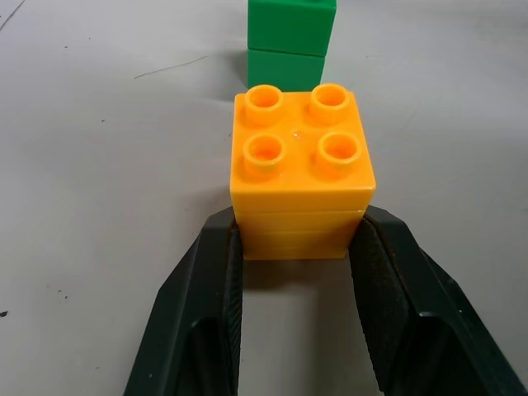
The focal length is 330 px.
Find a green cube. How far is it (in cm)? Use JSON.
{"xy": [294, 26], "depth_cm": 11.4}
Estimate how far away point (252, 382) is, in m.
0.076
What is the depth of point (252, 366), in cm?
7.8
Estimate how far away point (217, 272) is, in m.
0.069
